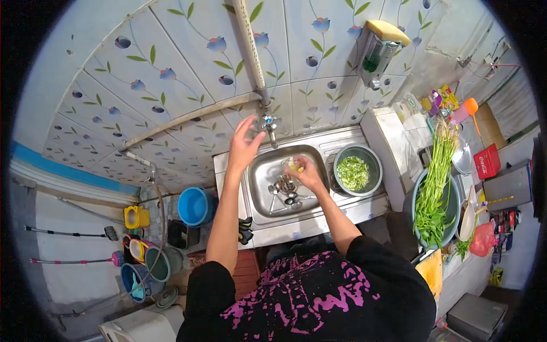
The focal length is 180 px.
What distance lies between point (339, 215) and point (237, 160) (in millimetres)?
312

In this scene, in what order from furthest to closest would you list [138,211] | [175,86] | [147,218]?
[147,218]
[138,211]
[175,86]

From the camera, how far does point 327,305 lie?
20.3 centimetres

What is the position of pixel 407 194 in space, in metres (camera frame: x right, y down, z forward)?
(0.547, 0.072, 0.592)

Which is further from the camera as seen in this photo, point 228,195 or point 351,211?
point 351,211

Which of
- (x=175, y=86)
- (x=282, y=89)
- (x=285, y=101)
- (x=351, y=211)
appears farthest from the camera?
(x=351, y=211)

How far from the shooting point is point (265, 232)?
0.772 metres

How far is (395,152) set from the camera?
0.629m

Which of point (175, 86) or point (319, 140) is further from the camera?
point (319, 140)

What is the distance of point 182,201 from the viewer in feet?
4.121

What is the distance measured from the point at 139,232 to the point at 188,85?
207.4 centimetres

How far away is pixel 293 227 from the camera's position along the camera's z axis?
76.7cm

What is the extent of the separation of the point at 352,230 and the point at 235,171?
0.342 metres

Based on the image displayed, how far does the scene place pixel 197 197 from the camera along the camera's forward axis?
1263mm

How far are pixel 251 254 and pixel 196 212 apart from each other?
678 millimetres

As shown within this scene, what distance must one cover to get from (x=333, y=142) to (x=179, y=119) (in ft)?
2.367

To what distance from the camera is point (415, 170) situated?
0.605 m

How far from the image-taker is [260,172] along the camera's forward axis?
935 millimetres

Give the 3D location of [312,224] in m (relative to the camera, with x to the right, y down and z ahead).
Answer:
(0.155, 0.210, 0.765)

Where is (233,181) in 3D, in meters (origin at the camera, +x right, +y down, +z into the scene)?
(-0.111, 0.010, 0.421)

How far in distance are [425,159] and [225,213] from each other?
1186mm

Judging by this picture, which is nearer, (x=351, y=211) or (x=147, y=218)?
(x=351, y=211)

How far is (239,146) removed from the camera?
43.3 cm
